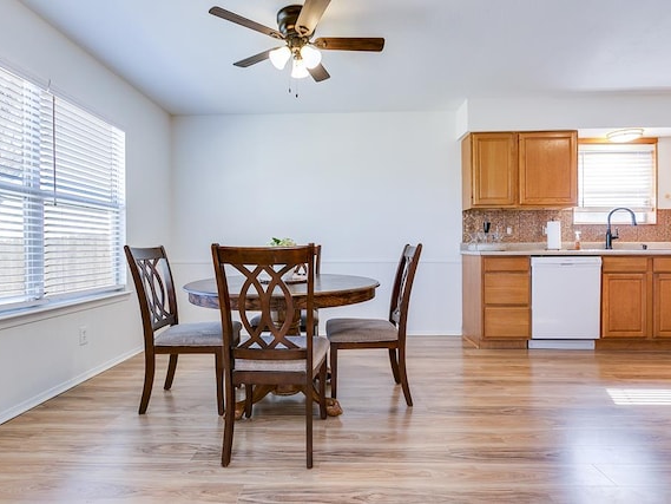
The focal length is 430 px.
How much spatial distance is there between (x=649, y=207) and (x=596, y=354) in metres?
1.80

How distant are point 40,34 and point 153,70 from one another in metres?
0.85

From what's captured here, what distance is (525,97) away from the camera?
4.06 metres

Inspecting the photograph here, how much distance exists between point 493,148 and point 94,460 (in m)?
3.92

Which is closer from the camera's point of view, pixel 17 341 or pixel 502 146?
pixel 17 341

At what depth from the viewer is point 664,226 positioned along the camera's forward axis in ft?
14.5

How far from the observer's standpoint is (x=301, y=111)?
4.46m

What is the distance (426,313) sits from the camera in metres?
4.54

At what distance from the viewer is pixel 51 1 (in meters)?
2.43

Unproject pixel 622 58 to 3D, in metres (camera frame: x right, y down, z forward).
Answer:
(2.12, -1.43, 3.19)

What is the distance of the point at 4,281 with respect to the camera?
2.34 meters

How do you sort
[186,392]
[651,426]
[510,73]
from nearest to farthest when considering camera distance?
1. [651,426]
2. [186,392]
3. [510,73]

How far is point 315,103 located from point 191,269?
85.1 inches

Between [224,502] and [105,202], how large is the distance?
2.62m

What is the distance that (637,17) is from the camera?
2.61m

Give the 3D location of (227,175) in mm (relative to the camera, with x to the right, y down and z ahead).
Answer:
(-1166, -824, 4586)

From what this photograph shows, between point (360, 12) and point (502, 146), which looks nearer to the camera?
point (360, 12)

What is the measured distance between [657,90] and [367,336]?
3.65 metres

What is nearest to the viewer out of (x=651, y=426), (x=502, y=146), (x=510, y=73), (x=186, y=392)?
(x=651, y=426)

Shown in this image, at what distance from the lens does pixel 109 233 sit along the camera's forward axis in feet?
11.4

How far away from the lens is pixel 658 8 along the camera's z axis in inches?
99.6

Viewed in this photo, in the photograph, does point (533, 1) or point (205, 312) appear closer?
point (533, 1)

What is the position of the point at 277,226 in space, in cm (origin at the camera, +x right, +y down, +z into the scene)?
(-62, -28, 457)
